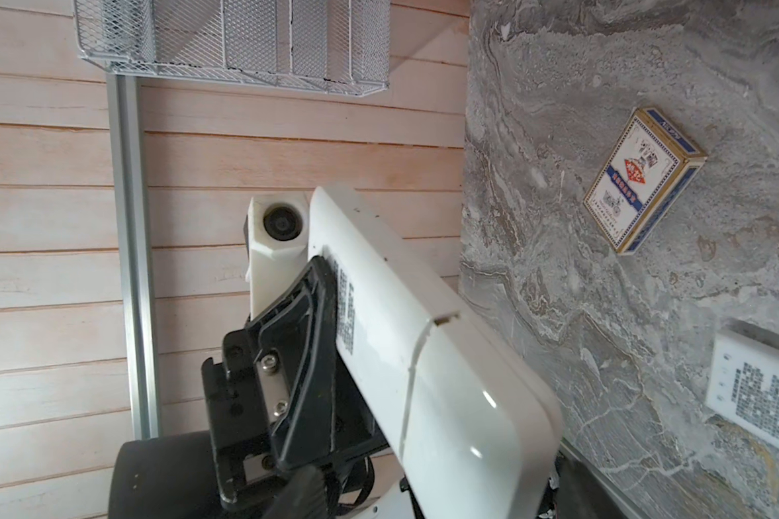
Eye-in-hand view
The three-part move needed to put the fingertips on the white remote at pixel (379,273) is 1.5 centimetres left, 2.0 centimetres up and 5.1 centimetres forward.
